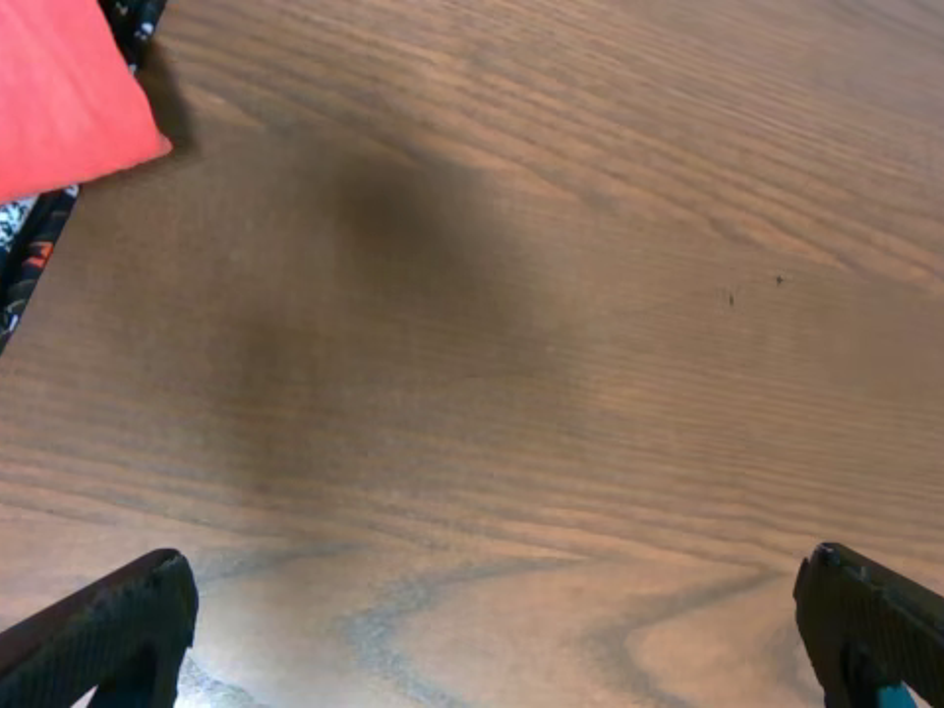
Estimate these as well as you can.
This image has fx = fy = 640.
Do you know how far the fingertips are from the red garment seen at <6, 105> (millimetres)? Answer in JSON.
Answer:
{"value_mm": 226}
